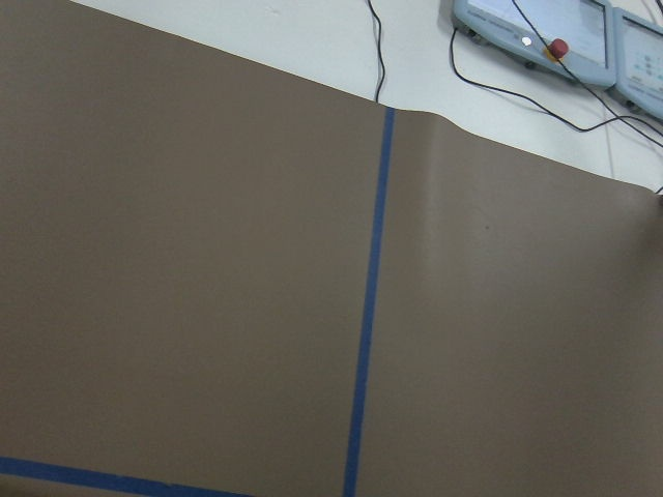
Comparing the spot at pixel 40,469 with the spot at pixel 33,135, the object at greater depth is the spot at pixel 33,135.
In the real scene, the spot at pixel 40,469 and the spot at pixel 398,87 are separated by 60.0 cm, point to point.
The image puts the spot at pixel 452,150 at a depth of 52.6 cm.
